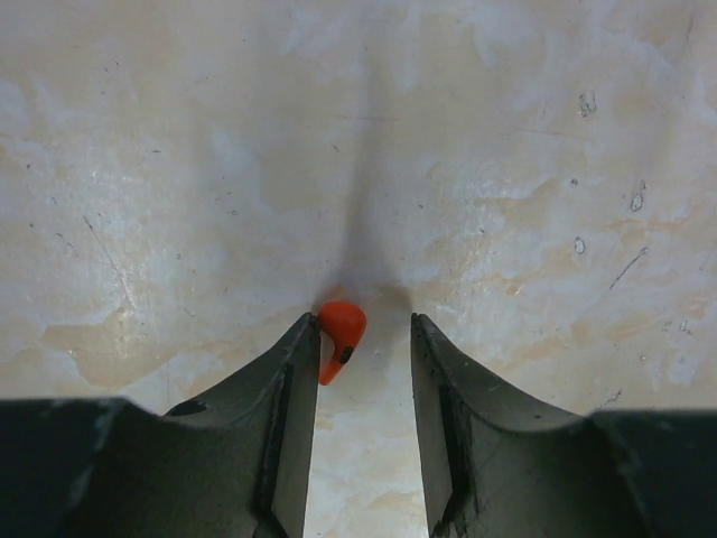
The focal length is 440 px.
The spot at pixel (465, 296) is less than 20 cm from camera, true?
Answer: Yes
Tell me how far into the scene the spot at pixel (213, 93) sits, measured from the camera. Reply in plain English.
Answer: Close to 12.8 cm.
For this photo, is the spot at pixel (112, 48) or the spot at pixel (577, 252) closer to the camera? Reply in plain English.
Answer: The spot at pixel (112, 48) is closest.
